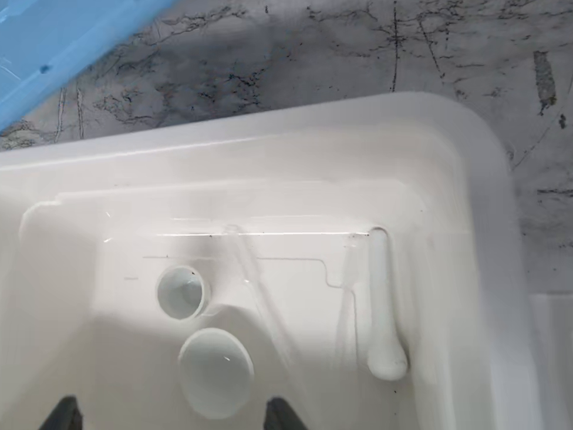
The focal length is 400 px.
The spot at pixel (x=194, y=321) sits 35.8cm from the camera.
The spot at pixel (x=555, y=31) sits 34.6cm from the camera.
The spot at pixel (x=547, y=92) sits 34.0cm from the camera.
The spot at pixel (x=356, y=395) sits 32.5cm from the camera.
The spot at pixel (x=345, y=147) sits 19.7cm from the camera.
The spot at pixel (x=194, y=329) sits 35.7cm from the camera.
